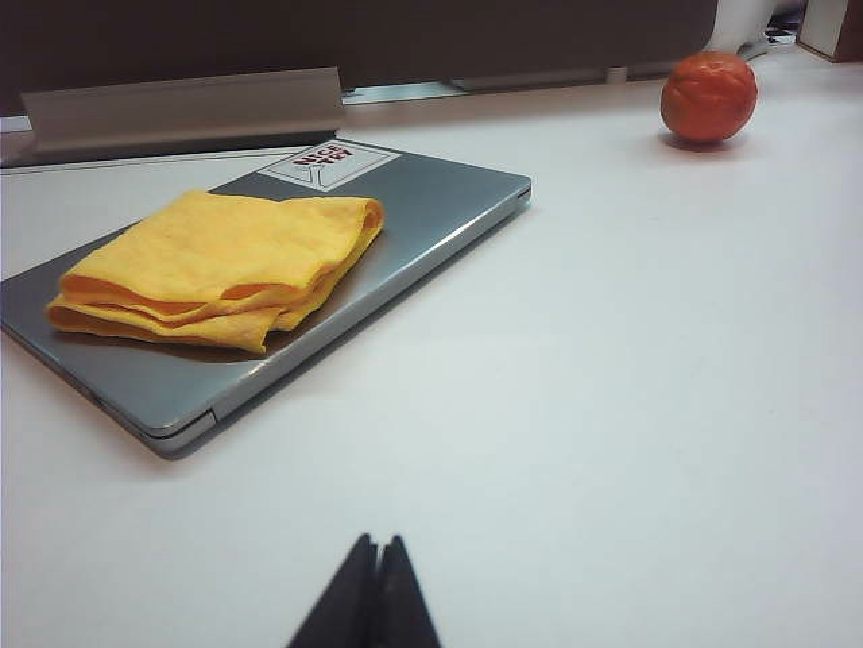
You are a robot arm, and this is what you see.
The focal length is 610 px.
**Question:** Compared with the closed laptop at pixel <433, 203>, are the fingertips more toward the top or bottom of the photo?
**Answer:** bottom

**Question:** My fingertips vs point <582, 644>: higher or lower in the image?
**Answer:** higher

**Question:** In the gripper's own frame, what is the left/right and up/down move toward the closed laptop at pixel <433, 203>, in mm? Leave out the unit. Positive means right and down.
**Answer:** -3, 81

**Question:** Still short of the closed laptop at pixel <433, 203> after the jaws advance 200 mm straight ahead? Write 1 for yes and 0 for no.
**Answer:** 1

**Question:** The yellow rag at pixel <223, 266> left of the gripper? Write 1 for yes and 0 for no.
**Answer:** 1

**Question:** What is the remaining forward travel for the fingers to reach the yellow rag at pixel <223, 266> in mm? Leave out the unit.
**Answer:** 247

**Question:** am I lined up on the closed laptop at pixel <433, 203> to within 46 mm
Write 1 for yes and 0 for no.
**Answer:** 0

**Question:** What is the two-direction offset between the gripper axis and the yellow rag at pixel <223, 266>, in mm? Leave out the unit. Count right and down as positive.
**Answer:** -118, 73

